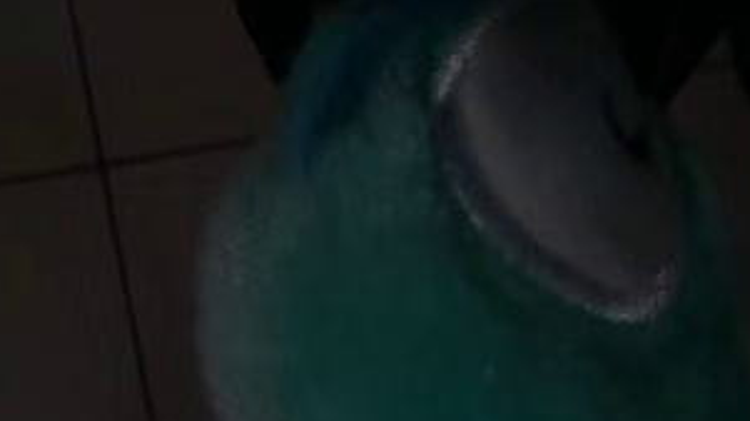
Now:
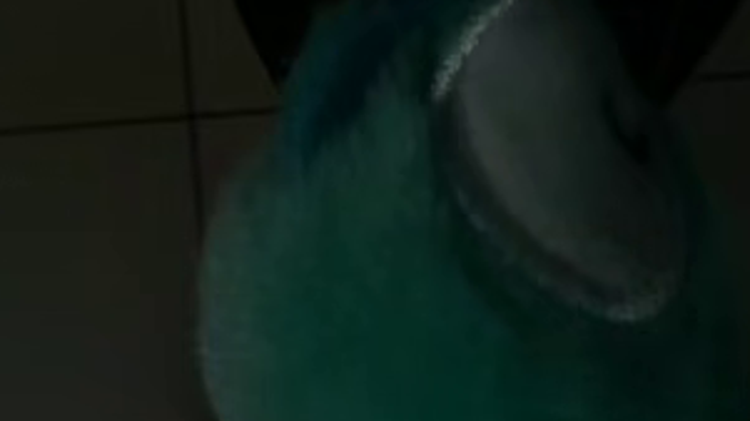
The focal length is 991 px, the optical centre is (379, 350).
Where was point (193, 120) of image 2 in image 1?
[105, 169]
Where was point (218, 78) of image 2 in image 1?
[126, 124]
